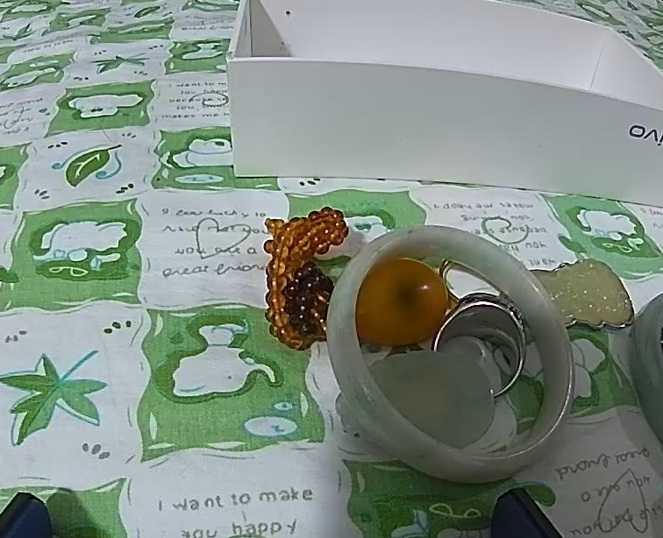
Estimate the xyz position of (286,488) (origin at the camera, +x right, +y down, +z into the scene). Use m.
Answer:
(-0.009, 0.048, 0.110)

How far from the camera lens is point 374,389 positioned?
0.113m

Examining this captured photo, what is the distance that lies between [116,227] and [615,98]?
0.177m

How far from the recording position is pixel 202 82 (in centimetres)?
23.7

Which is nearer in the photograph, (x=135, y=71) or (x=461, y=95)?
(x=461, y=95)

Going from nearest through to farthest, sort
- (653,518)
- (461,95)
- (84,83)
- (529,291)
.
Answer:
(653,518), (529,291), (461,95), (84,83)

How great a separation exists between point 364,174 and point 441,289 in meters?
0.063

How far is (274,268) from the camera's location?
5.21 inches

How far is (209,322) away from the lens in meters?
0.141

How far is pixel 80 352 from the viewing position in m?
0.129

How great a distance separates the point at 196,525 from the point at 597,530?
0.094 metres

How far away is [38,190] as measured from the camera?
174mm

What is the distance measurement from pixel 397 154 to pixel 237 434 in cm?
11.1

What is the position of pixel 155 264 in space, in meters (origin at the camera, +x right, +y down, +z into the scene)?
(-0.052, -0.002, 0.153)

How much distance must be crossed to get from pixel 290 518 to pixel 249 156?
0.398 feet

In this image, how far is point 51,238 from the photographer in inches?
6.18

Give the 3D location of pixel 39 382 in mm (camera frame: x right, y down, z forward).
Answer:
(-75, 28, 121)

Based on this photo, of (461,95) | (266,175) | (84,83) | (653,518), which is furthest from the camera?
(84,83)

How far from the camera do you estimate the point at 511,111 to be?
17.3 centimetres

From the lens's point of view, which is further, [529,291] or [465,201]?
[465,201]

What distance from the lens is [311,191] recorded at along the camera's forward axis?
184 mm

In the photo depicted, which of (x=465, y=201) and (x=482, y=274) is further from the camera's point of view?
(x=465, y=201)
